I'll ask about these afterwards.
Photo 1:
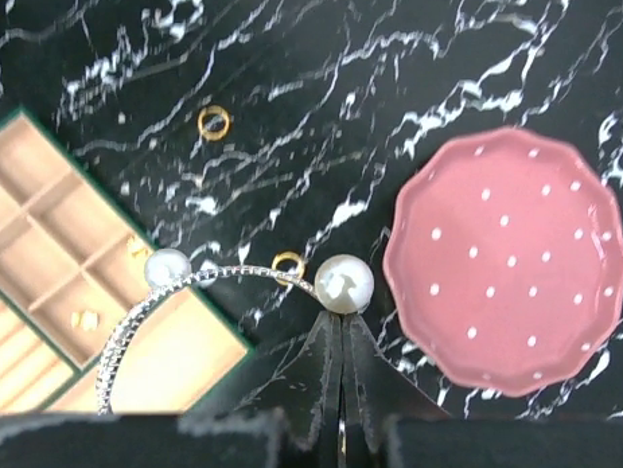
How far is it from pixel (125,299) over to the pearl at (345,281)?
26.3 cm
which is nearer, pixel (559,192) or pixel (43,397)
Pixel (43,397)
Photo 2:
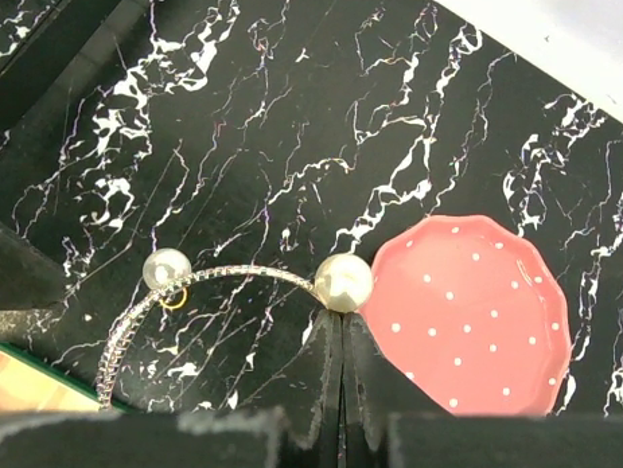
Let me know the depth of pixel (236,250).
42.9 cm
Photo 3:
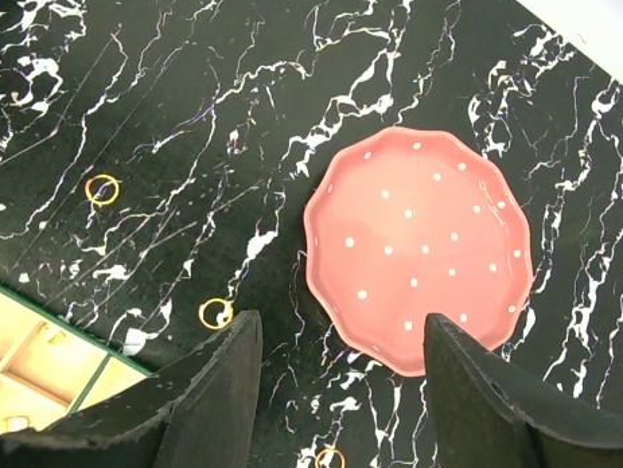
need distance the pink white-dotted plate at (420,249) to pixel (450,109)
13.6 cm
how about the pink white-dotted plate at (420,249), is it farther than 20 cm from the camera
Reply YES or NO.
YES
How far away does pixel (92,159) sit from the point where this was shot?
37.6 cm
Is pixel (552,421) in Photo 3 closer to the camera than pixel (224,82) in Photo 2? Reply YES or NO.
YES
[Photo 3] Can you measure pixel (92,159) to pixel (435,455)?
33.5 cm
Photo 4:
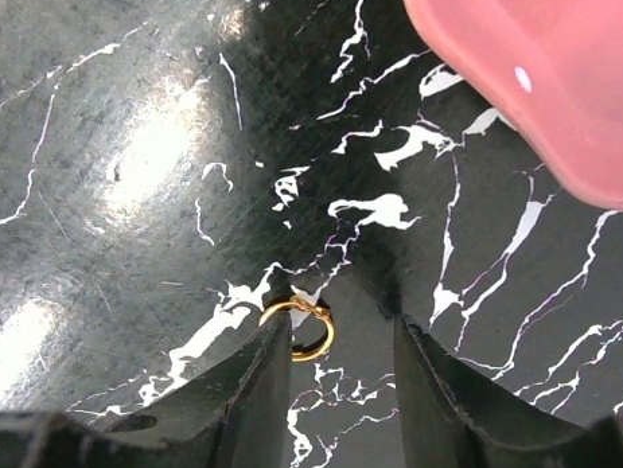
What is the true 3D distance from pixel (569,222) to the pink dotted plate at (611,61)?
4.6 cm
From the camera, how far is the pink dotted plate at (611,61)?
11.1 cm
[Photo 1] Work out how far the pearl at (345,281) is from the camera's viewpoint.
13.4 cm
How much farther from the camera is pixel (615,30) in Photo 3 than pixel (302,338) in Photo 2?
9.8 cm
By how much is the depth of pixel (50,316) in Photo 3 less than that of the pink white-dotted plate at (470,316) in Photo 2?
10.9 cm
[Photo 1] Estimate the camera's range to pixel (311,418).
7.7 cm
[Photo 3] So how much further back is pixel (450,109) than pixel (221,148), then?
6.3 cm
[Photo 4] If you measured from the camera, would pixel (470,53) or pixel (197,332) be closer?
Pixel (470,53)
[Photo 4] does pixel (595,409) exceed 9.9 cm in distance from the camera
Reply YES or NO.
YES
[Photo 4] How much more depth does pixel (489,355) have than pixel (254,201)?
2.6 cm
